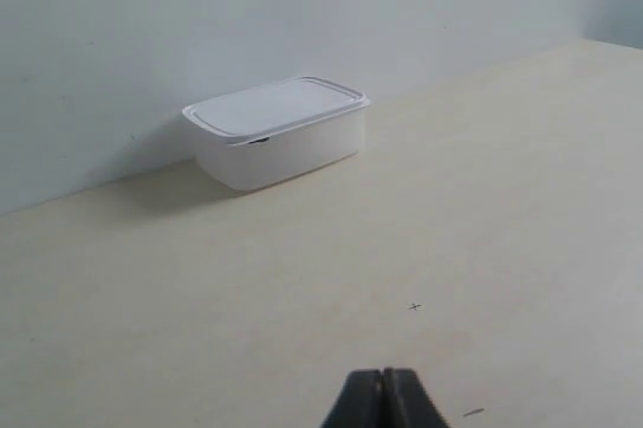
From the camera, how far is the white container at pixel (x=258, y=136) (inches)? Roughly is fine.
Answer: 23 in or so.
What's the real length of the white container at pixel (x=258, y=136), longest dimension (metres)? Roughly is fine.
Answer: close to 0.19 m
